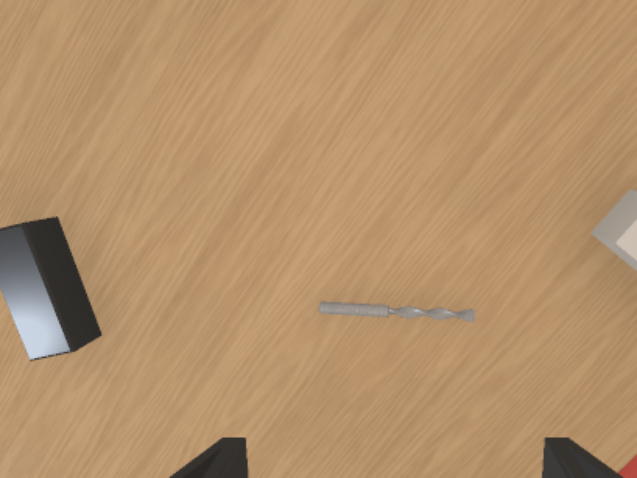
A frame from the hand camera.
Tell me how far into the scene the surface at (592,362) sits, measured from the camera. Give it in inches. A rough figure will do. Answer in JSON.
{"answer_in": 12}
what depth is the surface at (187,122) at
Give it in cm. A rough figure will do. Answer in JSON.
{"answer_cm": 31}
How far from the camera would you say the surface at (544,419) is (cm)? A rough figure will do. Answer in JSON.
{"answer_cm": 30}
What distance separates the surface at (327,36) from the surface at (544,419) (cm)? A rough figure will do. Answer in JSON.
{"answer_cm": 26}
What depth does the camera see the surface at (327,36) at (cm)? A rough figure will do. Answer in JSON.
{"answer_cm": 29}
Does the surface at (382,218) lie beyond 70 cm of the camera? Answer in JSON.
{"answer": false}
